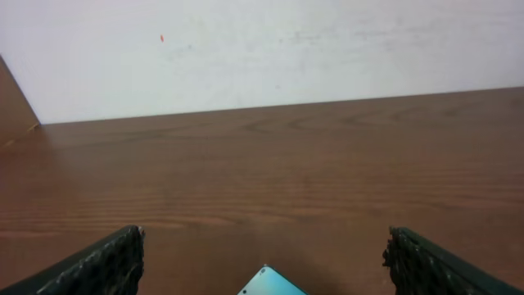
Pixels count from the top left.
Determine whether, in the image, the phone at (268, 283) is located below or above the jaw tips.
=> Below
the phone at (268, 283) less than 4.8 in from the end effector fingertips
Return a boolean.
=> False
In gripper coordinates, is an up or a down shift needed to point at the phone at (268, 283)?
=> Down
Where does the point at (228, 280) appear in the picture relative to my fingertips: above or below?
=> Below
